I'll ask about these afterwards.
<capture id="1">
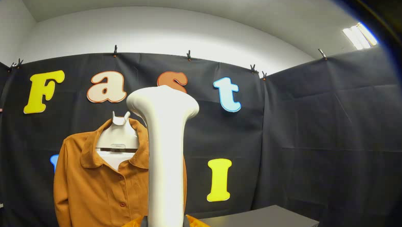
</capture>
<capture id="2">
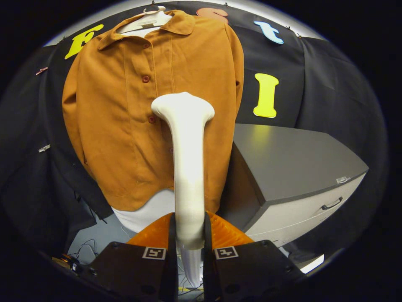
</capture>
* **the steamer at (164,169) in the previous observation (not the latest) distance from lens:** 11.7 cm.
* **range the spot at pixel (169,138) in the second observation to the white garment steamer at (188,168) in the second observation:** 16.8 cm.
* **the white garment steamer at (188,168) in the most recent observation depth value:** 13.0 cm.
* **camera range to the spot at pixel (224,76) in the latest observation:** 23.9 cm.
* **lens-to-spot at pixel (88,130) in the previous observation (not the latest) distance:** 75.9 cm.
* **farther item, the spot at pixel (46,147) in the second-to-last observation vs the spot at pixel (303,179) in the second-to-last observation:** The spot at pixel (303,179) in the second-to-last observation.
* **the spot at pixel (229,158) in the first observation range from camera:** 105.5 cm.
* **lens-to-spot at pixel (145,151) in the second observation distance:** 28.8 cm.
